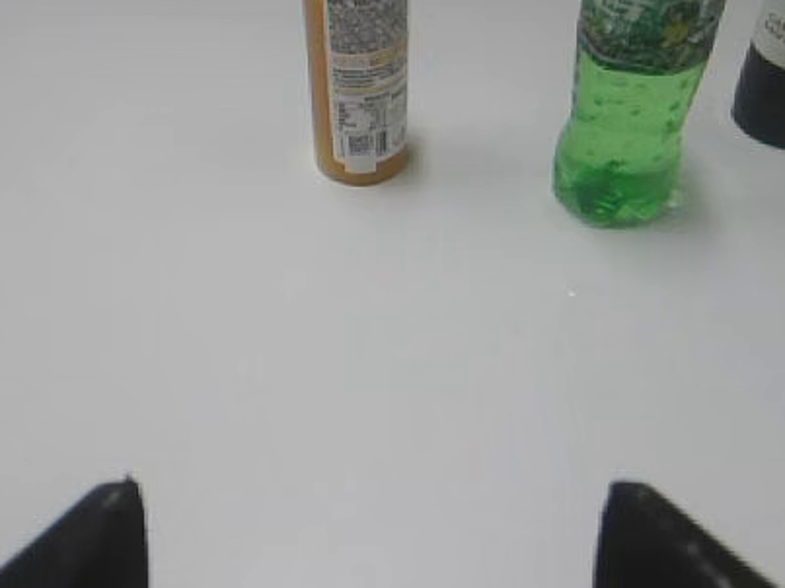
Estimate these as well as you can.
In this image, the sprite sits on the gripper's right.
From where the picture was taken, the sprite is about 0.410 m away.
